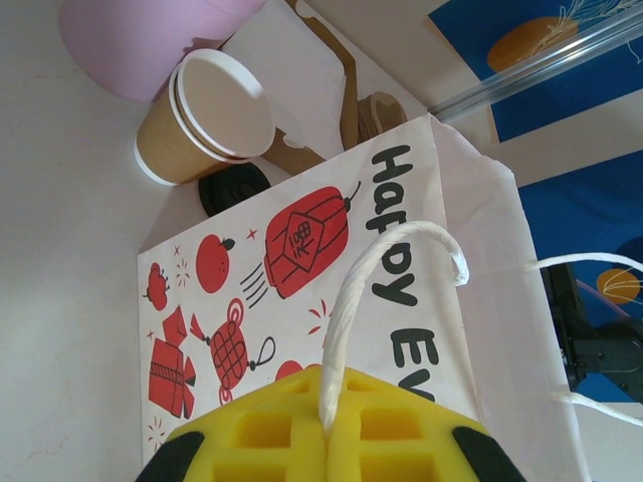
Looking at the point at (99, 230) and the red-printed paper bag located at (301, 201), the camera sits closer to the red-printed paper bag located at (301, 201).
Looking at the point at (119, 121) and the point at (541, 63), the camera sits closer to the point at (119, 121).
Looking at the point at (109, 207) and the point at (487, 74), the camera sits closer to the point at (109, 207).
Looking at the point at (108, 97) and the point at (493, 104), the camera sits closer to the point at (108, 97).
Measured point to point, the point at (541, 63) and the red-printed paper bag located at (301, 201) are 83.7 cm apart.
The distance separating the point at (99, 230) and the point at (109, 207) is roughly 2.1 cm.
